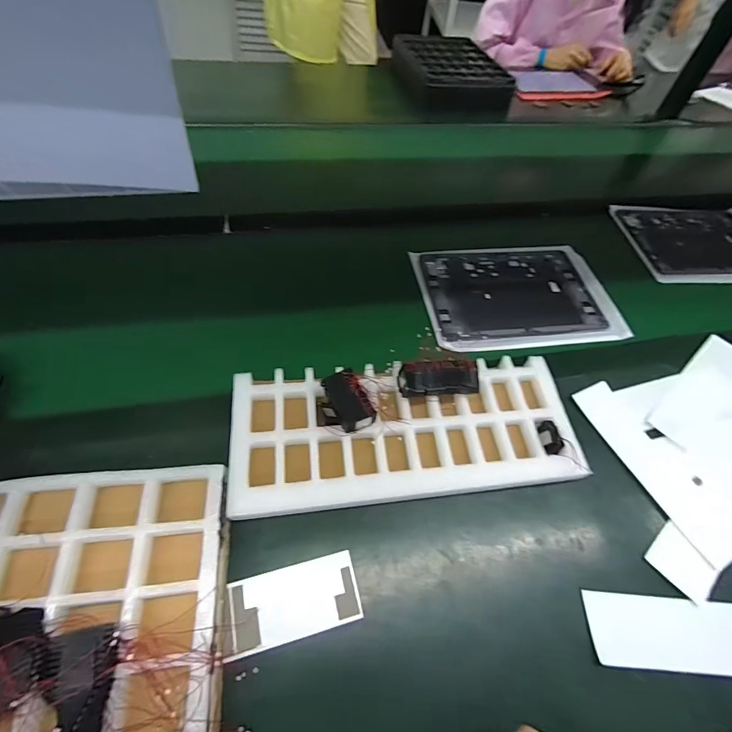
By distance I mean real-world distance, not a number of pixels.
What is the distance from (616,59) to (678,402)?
1055 mm

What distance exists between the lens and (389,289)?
0.802 m

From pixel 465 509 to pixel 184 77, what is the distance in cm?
192.9

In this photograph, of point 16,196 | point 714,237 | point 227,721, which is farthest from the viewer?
point 714,237

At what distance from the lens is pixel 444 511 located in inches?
15.60

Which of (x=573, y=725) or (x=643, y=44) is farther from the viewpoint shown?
(x=643, y=44)

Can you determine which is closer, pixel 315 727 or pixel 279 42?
pixel 315 727

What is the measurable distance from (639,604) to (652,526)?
0.265 feet

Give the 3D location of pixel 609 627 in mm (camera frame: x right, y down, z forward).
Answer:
(249, 268, 400)

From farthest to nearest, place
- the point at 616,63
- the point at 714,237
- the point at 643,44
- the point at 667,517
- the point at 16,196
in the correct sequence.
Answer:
the point at 643,44 → the point at 616,63 → the point at 714,237 → the point at 16,196 → the point at 667,517

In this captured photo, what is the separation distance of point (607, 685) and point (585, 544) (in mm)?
114

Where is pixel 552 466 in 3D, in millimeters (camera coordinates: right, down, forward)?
(194, 105, 405)

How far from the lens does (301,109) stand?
1.757 m

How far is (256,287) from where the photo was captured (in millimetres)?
726

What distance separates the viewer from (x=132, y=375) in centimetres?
55.7

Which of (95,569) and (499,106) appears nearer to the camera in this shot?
(95,569)

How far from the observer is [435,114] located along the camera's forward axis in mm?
975

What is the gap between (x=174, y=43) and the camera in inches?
75.37

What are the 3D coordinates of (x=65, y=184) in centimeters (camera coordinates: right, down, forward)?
(-37.1, -22.4, 48.3)

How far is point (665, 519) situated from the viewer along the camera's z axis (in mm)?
425

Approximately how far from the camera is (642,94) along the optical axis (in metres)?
1.770

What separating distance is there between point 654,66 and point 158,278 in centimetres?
227.6

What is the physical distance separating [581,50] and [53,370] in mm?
1462
